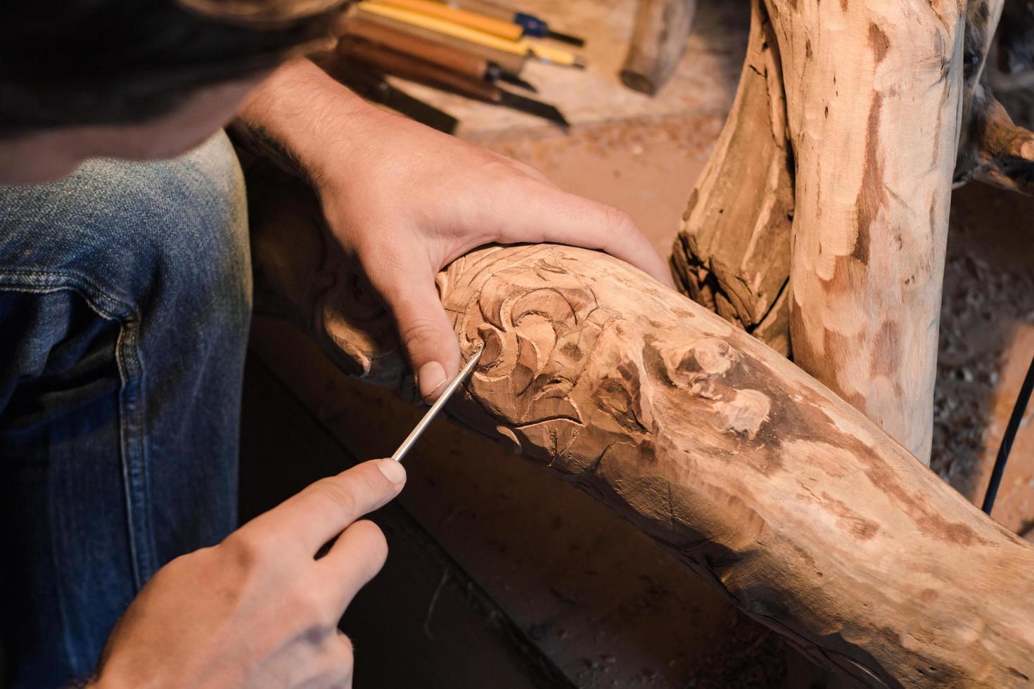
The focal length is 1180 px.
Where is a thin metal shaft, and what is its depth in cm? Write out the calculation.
Pixel: (437, 406)
Edges: (395, 460), (484, 345)
Size in the image = sqrt((484 - 395)^2 + (460 - 345)^2) = 145 px
Real size: about 8.0 cm
Distance from the camera = focal length * real size / size in the image = 1180 * 8.0 / 145 = 65.1 cm
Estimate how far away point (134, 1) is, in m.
0.455
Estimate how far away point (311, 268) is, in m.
0.778
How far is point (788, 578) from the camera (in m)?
0.604
